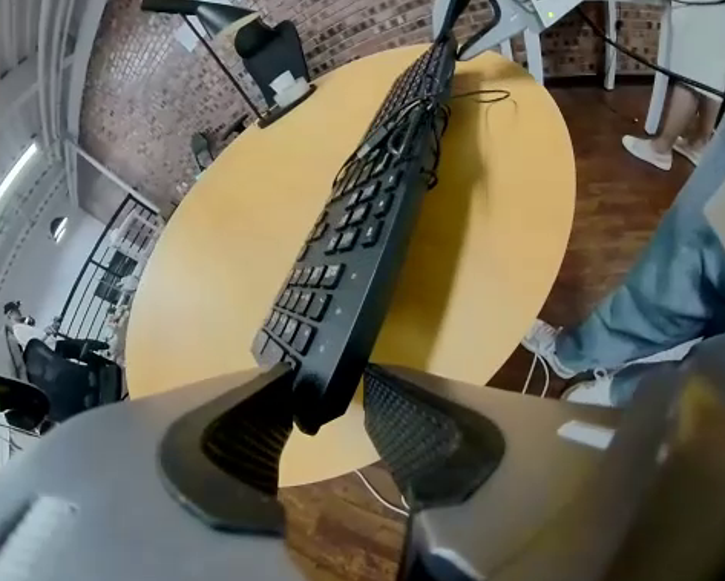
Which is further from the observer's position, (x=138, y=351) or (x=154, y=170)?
(x=154, y=170)

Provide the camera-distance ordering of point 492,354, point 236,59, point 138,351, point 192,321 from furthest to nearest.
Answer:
point 236,59, point 138,351, point 192,321, point 492,354

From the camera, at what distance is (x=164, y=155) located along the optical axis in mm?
2051

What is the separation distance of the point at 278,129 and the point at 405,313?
1.891 ft

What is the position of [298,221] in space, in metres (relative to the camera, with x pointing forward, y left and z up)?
(0.255, 0.075, 0.081)

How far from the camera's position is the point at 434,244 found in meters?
0.170

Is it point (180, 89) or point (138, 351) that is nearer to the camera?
point (138, 351)

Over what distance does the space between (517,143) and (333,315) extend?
0.714ft

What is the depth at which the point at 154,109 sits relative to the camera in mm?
1388

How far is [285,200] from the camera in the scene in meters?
0.292

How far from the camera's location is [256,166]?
41.3cm

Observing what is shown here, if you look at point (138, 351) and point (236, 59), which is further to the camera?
point (236, 59)

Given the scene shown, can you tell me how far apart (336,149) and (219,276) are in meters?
0.250

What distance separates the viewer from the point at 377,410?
0.097 metres

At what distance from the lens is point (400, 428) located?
0.081m

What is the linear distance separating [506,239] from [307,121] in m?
0.467

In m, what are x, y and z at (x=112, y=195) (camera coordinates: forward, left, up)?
(2.751, 4.941, 1.731)

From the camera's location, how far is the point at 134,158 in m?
2.085

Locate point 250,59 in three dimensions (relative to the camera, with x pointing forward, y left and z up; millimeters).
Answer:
(841, 612, 1346)

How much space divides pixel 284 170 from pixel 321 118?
15.8 centimetres

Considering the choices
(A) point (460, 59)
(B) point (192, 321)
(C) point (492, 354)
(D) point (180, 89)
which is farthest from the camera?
(D) point (180, 89)

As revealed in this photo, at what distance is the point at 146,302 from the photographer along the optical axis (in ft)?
1.325

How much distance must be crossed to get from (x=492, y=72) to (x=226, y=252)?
47.1 cm
